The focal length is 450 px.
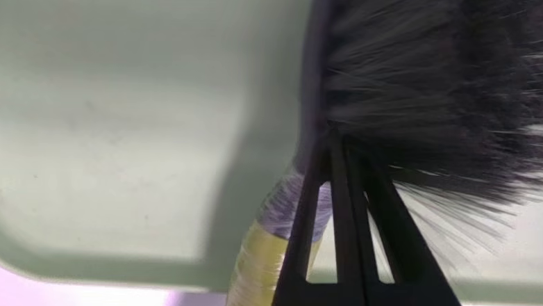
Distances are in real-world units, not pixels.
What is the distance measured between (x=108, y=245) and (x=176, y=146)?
0.052 metres

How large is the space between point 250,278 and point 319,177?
0.200ft

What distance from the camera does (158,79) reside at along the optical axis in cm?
17.0

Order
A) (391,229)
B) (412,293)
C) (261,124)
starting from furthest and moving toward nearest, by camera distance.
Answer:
1. (261,124)
2. (391,229)
3. (412,293)

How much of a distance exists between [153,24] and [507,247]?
18.8 centimetres

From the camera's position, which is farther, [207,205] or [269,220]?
[207,205]

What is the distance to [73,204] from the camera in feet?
0.602

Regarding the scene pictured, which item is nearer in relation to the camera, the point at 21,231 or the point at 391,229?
the point at 391,229

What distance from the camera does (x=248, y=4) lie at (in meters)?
0.164

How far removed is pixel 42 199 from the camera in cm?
18.2

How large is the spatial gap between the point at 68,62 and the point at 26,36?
0.015 meters

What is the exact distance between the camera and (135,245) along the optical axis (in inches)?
7.57

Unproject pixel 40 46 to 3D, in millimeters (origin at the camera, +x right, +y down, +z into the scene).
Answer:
(-80, -37, 163)

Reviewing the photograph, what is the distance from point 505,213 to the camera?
20.4 cm

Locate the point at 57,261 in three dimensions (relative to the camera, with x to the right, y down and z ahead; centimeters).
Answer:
(-8.7, 4.5, 18.9)

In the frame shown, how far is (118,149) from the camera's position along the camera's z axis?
177 mm

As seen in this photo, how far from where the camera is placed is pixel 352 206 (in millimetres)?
101

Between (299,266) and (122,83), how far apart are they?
0.112 m

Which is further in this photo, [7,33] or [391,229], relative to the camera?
[7,33]

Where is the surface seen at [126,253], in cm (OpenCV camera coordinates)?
(-6.1, 4.2, 19.3)

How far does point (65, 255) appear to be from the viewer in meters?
0.190

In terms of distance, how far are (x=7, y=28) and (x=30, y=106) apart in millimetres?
27

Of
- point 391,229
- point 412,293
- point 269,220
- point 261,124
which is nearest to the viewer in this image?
point 412,293
